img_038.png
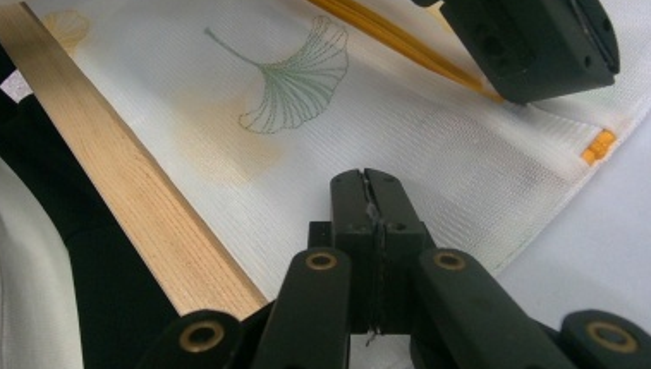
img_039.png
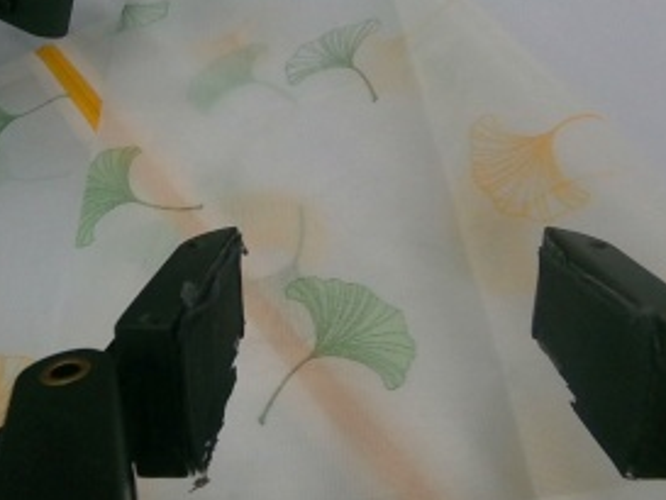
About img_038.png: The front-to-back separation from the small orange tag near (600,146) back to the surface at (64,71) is 11.6cm.
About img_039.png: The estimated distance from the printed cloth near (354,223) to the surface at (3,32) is 25.6cm.
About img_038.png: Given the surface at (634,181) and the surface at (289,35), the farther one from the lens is the surface at (289,35).
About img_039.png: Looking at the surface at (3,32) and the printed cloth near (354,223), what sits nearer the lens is the printed cloth near (354,223).
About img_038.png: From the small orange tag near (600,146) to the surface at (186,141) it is 13.2cm.
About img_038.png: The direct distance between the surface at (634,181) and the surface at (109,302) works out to 24.6cm.
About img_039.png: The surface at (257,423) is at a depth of 18.1cm.
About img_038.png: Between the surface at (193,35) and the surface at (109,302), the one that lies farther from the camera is the surface at (109,302).
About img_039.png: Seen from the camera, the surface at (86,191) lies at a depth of 24.5cm.
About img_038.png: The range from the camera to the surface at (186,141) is 14.0cm.
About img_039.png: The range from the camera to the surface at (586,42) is 27.3cm.
